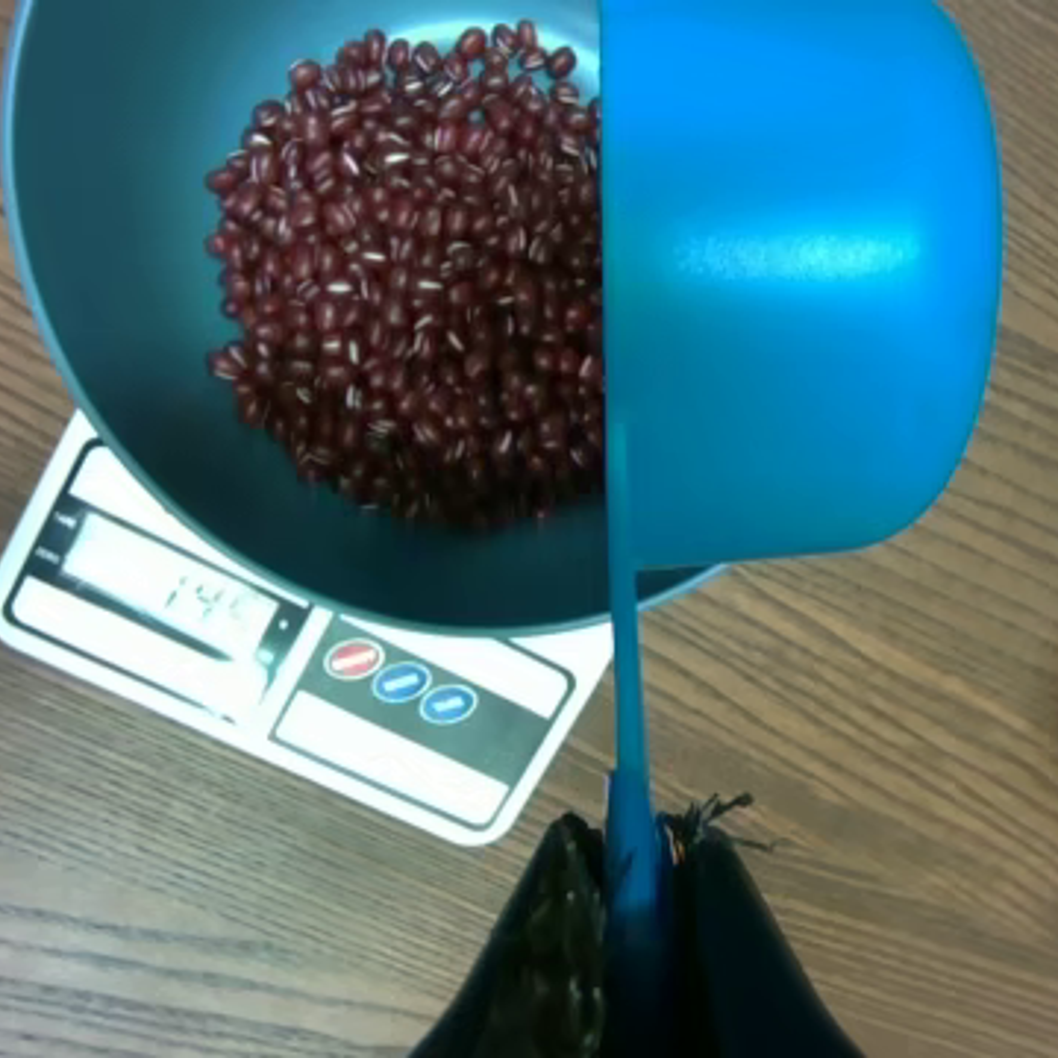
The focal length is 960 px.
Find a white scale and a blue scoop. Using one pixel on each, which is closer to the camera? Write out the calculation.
White scale: pixel (415, 718), depth ~ 26.8 cm
Blue scoop: pixel (800, 166), depth ~ 12.1 cm
Depths: 12.1 < 26.8
Closer: blue scoop
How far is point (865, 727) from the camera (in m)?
0.318
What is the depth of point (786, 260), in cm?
12.1
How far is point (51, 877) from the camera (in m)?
0.267
